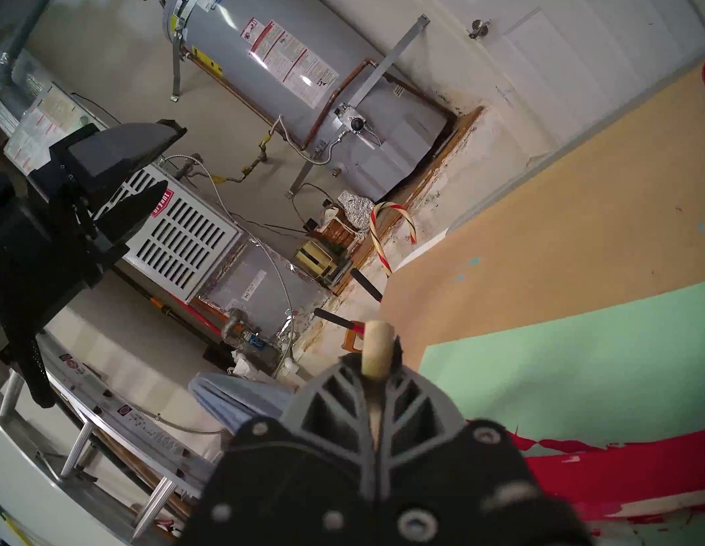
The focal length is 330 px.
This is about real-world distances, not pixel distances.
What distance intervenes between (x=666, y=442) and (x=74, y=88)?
2.707 meters

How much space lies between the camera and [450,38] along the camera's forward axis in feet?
4.108

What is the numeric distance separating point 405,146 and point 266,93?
0.698 m

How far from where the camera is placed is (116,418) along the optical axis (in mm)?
877

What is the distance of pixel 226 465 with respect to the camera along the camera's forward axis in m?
0.066

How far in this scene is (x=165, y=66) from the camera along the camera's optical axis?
68.07 inches

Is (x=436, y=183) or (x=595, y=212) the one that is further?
(x=436, y=183)

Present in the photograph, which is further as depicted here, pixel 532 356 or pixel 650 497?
pixel 532 356

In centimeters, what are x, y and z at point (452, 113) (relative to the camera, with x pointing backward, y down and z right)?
(-165.2, -86.1, 53.0)

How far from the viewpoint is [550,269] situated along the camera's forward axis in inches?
9.24

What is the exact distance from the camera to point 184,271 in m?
1.215

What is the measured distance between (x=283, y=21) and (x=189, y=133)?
2.875ft

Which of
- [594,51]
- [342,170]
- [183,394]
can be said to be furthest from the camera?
[342,170]

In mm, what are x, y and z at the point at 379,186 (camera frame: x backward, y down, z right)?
(-1609, -437, 134)

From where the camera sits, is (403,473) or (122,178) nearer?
(403,473)

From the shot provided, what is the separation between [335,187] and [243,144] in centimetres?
59.8

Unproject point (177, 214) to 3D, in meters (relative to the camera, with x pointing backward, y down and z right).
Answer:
(-1.184, -0.219, -0.655)

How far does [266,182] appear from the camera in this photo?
1951 mm

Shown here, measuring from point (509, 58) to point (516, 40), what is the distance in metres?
0.091

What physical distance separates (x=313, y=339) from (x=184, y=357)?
0.636m

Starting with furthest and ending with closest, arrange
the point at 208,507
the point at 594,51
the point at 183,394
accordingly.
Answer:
the point at 183,394 → the point at 594,51 → the point at 208,507

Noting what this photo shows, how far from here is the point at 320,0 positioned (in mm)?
1496

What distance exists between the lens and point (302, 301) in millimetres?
1492
